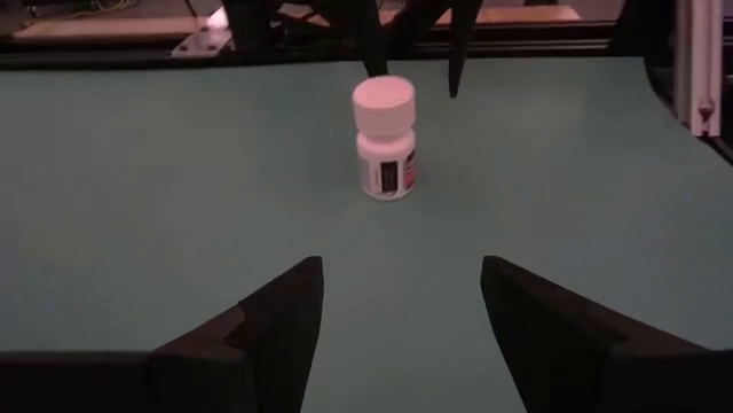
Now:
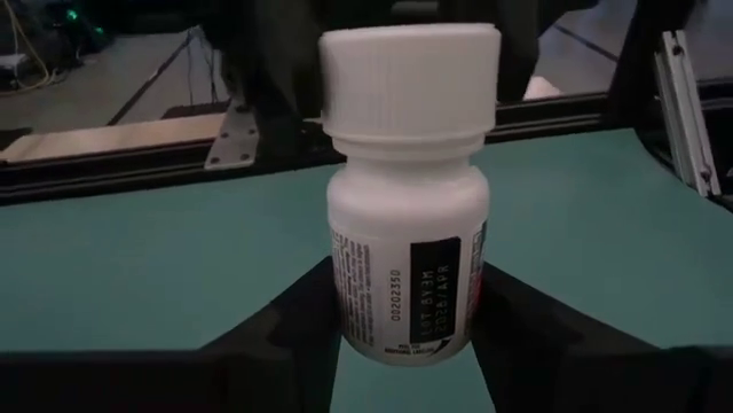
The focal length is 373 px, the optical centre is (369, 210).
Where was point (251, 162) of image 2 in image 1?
[216, 52]
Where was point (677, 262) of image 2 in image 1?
[623, 195]
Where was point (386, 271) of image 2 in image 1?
moved
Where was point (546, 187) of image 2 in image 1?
[511, 107]
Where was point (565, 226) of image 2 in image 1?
[511, 145]
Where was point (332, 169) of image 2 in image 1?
[294, 68]
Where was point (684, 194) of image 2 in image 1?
[675, 132]
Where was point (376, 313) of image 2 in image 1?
moved
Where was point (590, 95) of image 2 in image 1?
[607, 21]
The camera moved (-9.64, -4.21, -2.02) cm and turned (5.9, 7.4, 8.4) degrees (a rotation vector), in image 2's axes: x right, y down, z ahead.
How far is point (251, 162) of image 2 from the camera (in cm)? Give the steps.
In image 1: (216, 52)
Lens distortion: small
With the camera's turn undone = (216, 52) rotated by (-5.9, -7.4, -8.4) degrees = (143, 115)
Disparity in x = 143 - 251 = -108 px
Pixels from centre = 143 - 369 = -226 px
Depth = (focal length * move right - pixels from centre * move ahead) / disparity = (373 * (-9.64) - (-226) * (-2.02)) / (-108) = (-3595.72 - 456.52) / (-108) = -4052.24 / (-108) = 37.5 cm
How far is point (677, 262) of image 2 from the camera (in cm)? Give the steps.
In image 1: (623, 195)
Lens distortion: small
With the camera's turn undone = (623, 195) rotated by (-5.9, -7.4, -8.4) degrees = (556, 202)
Disparity in x = 556 - 677 = -121 px
Pixels from centre = 556 - 369 = 187 px
Depth = (focal length * move right - pixels from centre * move ahead) / disparity = (373 * (-9.64) - 187 * (-2.02)) / (-121) = (-3595.72 - (-377.74)) / (-121) = -3217.98 / (-121) = 26.6 cm
